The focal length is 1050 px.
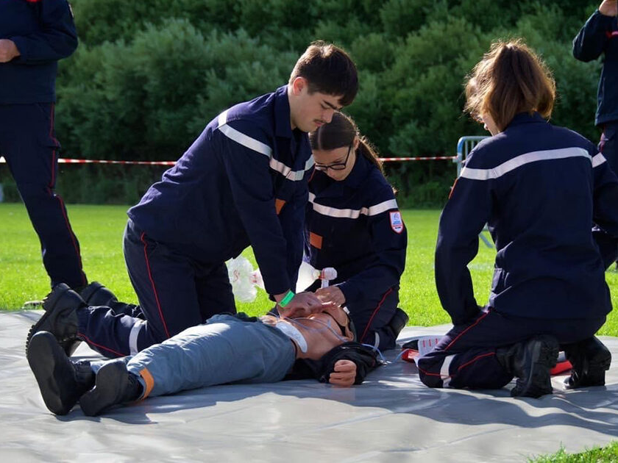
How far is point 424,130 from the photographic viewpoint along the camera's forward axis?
23.1m

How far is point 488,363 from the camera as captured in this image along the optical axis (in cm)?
381

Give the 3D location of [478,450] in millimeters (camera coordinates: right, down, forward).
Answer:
(465, 602, 2868)

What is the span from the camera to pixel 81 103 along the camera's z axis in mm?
26942

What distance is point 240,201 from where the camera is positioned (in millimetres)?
4074

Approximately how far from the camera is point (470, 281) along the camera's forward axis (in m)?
3.89

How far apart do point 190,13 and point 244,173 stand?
2737 centimetres

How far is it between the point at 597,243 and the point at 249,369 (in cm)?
144

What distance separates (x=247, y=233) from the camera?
417 cm

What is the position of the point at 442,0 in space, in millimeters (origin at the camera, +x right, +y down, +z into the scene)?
(3231, -5599, 25340)

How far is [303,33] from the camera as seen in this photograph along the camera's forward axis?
27785mm

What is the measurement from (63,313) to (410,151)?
63.1 feet

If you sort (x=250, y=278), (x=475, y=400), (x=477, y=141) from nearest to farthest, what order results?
(x=475, y=400), (x=250, y=278), (x=477, y=141)

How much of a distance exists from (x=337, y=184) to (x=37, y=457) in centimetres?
250

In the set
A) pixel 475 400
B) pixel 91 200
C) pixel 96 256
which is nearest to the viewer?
pixel 475 400

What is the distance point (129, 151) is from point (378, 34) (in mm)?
7173

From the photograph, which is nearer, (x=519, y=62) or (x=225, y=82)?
(x=519, y=62)

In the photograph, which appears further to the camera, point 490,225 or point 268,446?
point 490,225

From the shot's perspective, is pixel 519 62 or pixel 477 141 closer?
pixel 519 62

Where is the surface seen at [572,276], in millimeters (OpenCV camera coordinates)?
(935, 161, 3716)

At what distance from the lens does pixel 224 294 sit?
4802 millimetres

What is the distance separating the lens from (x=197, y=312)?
450 cm

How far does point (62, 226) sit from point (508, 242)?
3143mm
